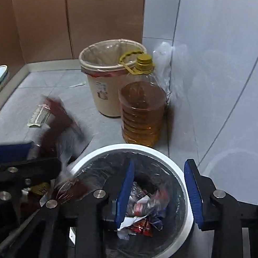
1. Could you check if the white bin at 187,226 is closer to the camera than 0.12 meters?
No
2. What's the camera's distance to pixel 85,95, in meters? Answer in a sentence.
Seen from the camera, pixel 85,95 lies at a depth of 0.848 meters.
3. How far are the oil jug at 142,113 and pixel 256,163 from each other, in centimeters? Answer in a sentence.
Taking depth into account, the oil jug at 142,113 and pixel 256,163 are 39.2 centimeters apart.
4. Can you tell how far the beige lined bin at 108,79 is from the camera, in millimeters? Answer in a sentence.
The beige lined bin at 108,79 is at a depth of 548 millimeters.
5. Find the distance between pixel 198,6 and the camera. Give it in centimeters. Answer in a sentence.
From the viewpoint of this photo, pixel 198,6 is 26.4 centimeters away.
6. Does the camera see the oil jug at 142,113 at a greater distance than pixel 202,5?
Yes
